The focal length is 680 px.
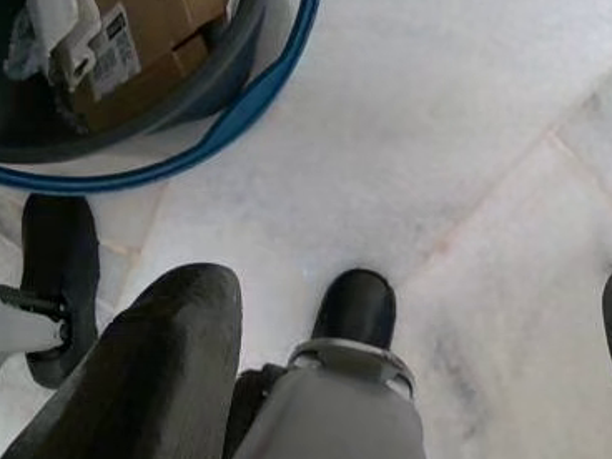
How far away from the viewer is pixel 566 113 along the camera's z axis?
0.598 m

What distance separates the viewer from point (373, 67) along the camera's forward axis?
0.602 m

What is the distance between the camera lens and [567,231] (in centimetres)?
60.5

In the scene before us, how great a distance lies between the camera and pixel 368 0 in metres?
0.598

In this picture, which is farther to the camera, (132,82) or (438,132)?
(438,132)

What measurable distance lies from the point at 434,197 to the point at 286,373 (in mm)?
353

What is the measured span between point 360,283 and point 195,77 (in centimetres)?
25.7

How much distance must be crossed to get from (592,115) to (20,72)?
48.9 centimetres

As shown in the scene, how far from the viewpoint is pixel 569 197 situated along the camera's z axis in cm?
60.3

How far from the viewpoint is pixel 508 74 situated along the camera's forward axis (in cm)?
59.8

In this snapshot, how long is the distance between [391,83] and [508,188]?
14.3 cm

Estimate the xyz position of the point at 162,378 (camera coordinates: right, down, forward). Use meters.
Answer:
(-0.014, 0.015, 0.067)

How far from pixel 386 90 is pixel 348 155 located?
68 millimetres

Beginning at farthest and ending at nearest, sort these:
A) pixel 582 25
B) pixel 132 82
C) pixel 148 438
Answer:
pixel 582 25 > pixel 132 82 > pixel 148 438

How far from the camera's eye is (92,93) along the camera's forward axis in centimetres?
48.6

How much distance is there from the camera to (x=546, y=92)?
23.53 inches

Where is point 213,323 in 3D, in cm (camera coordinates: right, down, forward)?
(-1.2, 1.2, 8.5)

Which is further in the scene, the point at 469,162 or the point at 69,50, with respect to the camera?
the point at 469,162

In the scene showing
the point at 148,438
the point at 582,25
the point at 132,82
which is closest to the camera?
the point at 148,438

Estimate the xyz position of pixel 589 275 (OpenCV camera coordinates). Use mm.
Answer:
(262, 42, 607)

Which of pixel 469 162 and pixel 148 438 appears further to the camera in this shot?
pixel 469 162

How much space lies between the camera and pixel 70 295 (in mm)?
621

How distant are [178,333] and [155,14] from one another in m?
0.379
